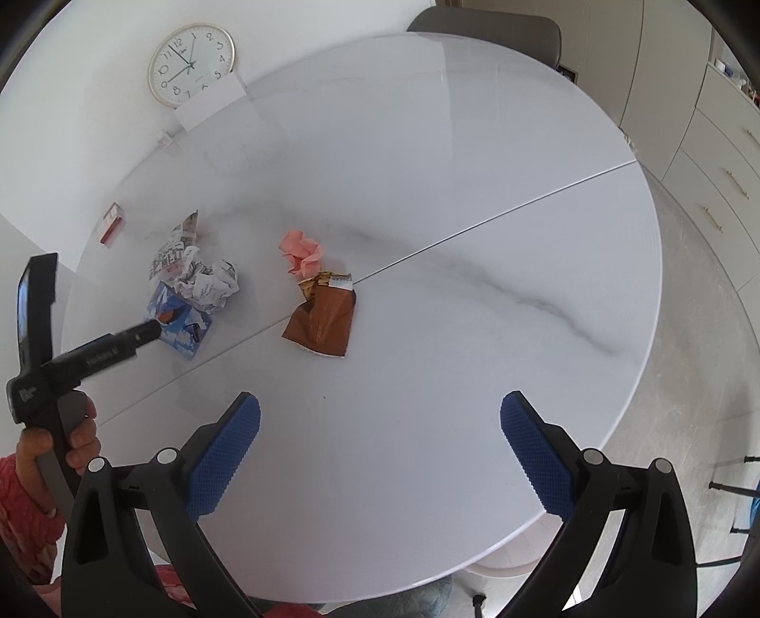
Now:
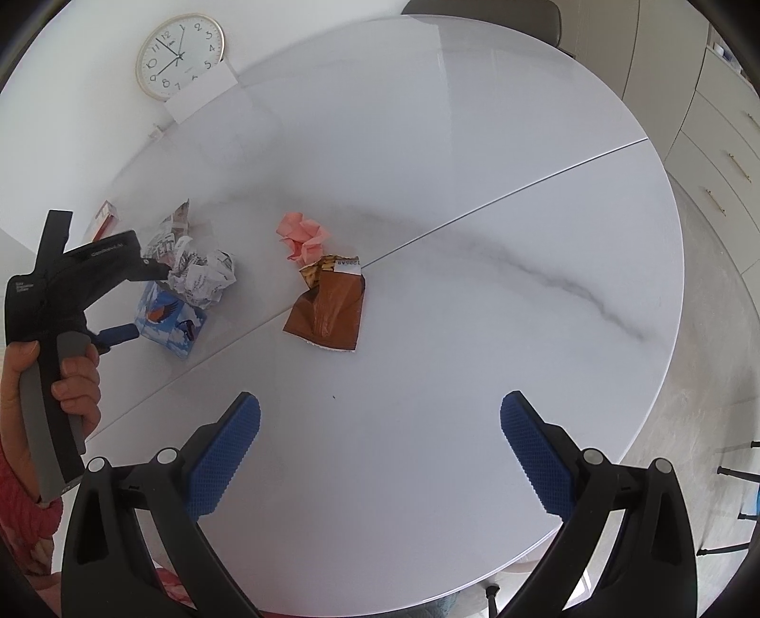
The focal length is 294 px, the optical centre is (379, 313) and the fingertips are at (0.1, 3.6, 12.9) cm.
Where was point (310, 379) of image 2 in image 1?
[306, 383]
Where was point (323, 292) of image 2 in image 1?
[318, 303]
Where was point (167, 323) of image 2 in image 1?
[175, 325]
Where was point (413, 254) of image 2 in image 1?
[401, 272]
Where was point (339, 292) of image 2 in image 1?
[332, 304]
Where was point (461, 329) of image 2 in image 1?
[441, 341]
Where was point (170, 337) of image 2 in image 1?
[177, 338]
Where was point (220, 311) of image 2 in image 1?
[223, 316]
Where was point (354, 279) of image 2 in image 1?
[346, 294]
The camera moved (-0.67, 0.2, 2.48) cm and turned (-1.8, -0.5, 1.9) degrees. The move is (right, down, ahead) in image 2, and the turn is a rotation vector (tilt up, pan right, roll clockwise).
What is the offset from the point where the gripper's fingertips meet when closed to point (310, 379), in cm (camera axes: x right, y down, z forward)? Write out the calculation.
Same point in image 1: (306, 383)
Lens distortion: small
Corrected for the turn = (306, 383) rotated by (1.8, 0.5, -1.9) degrees = (311, 375)
Disparity in y = 375 - 379 = -4 px, too small to triangulate
Estimated depth ≈ 19.7 cm
Right of the camera ≈ -4.8 cm
Down from the camera ≈ 4.6 cm
From the fingertips = (right, down, depth) - fingertips = (-4.8, 4.6, 19.7) - (0.1, 3.6, 12.9) = (-4.9, 1.0, 6.8) cm
Is that point where the fingertips would close? no
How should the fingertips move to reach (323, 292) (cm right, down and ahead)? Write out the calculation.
Same point in image 1: (318, 303)
Lens distortion: small
Corrected for the turn = (318, 303) rotated by (1.8, 0.5, -1.9) degrees = (320, 296)
Disparity in y = 296 - 292 = 4 px, too small to triangulate
Estimated depth ≈ 19.8 cm
Right of the camera = (x - centre x) * depth / focal length = (323 - 379) * 19.8 / 294 = -3.8 cm
Down from the camera = (y - centre y) * depth / focal length = (292 - 313) * 19.8 / 294 = -1.4 cm
From the fingertips = (right, down, depth) - fingertips = (-3.8, -1.4, 19.8) - (0.1, 3.6, 12.9) = (-3.9, -5.0, 6.9) cm
Is that point where the fingertips would close? no
